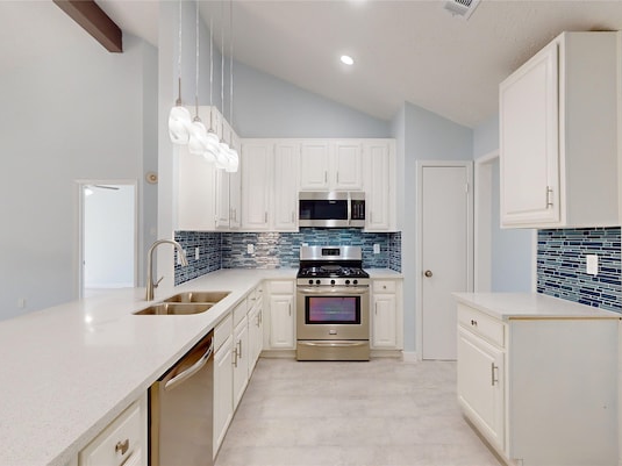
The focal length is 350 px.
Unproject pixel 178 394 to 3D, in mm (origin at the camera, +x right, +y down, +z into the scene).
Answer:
(-504, 616, 1325)

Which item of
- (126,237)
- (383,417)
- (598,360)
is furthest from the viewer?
(126,237)

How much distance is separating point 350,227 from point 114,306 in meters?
2.58

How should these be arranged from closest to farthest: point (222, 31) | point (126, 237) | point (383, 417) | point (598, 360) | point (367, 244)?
point (598, 360)
point (383, 417)
point (222, 31)
point (367, 244)
point (126, 237)

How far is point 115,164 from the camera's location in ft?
15.7

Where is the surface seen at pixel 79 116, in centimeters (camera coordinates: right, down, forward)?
(-318, -160, 479)

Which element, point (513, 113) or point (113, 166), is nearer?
point (513, 113)

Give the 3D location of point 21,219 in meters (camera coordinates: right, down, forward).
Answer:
(-3.99, -0.19, 4.81)

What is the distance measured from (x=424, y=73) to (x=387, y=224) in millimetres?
1646

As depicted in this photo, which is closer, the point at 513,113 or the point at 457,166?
the point at 513,113

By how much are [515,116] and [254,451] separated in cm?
261

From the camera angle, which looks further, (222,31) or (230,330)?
(222,31)

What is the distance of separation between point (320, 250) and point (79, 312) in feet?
9.06

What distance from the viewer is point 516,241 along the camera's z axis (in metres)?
3.19

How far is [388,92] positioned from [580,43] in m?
1.92

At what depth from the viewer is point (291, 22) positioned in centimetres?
298

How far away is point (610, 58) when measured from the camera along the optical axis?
6.00 ft

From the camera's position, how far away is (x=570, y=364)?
1.85m

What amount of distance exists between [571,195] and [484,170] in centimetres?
187

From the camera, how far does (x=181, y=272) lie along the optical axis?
117 inches

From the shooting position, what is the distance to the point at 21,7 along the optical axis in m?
3.79

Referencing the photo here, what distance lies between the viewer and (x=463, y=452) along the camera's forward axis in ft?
7.00

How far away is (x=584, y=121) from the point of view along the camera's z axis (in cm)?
182
